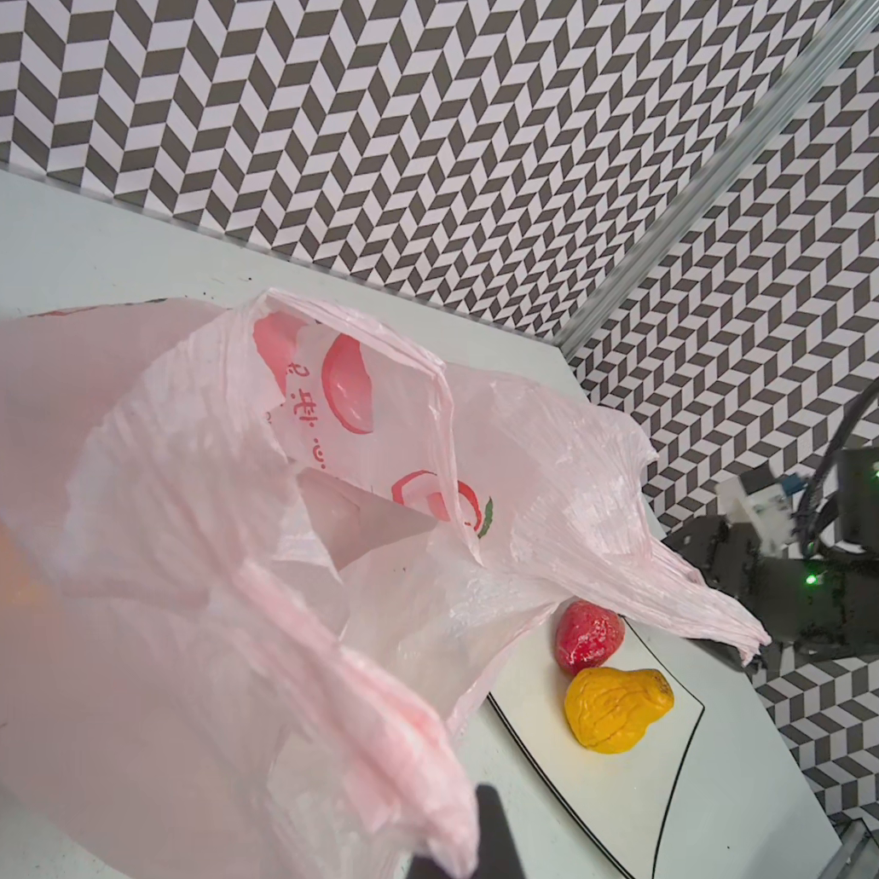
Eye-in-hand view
the yellow fruit @ <616, 701> measured width = 0.076 m
spatial distance the yellow fruit @ <616, 701> to the red fruit @ <587, 629> = 0.067 m
